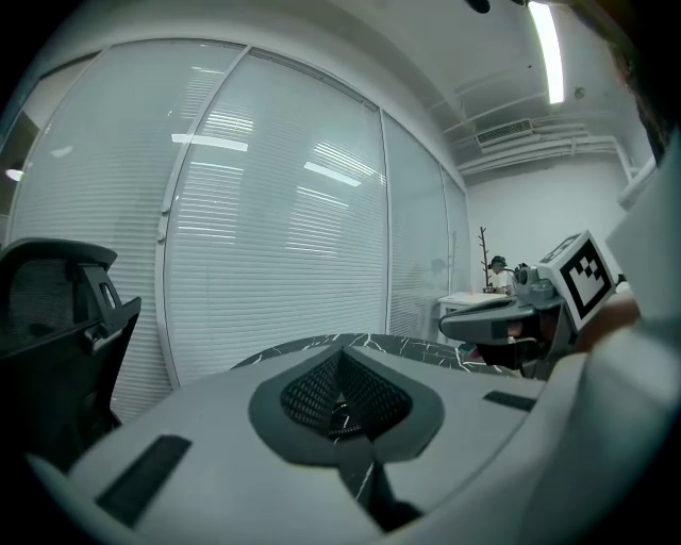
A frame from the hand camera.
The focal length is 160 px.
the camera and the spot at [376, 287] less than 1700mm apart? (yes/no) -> Yes
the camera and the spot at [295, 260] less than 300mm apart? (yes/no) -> No
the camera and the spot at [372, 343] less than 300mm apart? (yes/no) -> No
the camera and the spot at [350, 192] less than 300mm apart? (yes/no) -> No
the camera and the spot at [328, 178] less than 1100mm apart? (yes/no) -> Yes
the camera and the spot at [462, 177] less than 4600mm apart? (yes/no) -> Yes
